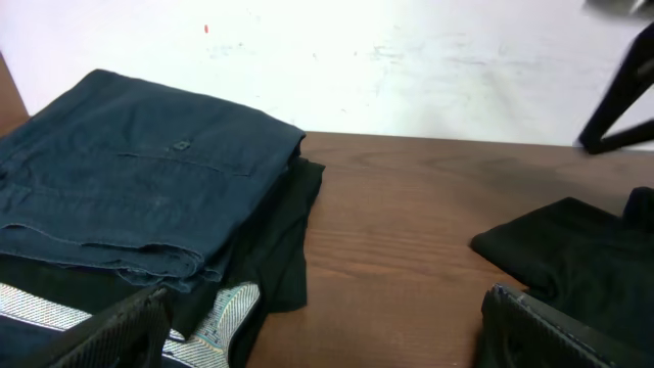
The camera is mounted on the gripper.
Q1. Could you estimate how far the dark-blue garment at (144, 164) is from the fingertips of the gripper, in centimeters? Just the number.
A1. 23.9

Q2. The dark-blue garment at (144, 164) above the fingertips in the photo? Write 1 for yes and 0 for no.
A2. 1

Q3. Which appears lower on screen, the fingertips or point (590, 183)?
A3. the fingertips

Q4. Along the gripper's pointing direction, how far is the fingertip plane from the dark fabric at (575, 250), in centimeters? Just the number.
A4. 21.7

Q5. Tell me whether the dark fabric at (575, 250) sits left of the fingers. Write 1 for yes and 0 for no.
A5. 0

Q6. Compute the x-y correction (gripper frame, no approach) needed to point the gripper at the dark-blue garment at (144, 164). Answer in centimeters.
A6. 15.2 left; 3.2 down

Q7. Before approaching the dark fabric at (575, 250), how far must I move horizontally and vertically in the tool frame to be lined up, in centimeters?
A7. 26.7 right; 14.8 down

